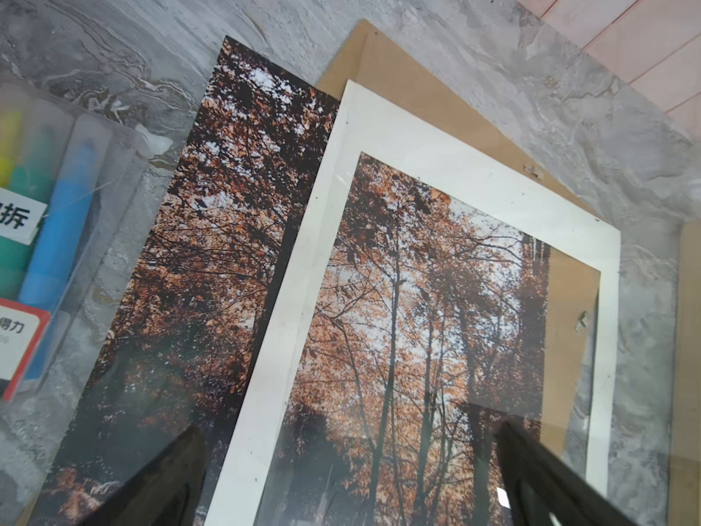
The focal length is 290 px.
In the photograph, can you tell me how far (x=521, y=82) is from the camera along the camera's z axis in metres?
0.300

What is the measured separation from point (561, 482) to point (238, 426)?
0.156 m

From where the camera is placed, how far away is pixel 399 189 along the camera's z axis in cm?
22.9

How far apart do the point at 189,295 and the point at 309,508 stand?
0.452 feet

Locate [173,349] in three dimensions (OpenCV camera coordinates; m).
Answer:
(-0.099, 0.045, 0.165)

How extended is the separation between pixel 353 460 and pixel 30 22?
0.311 meters

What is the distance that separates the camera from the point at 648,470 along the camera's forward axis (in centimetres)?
25.9

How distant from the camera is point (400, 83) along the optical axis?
9.85 inches

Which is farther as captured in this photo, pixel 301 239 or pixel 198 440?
pixel 301 239

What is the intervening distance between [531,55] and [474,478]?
37.5 centimetres

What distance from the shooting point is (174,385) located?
0.162m

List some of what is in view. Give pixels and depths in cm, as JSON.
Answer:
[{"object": "pen box", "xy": [7, 227], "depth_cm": 14.1}]

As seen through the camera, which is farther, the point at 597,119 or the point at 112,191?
the point at 597,119

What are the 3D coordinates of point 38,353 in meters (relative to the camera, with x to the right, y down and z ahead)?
(-0.148, 0.040, 0.140)

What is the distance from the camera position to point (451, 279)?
0.747ft

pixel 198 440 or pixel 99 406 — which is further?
pixel 99 406

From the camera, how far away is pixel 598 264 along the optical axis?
0.283m

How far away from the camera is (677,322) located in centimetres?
30.7
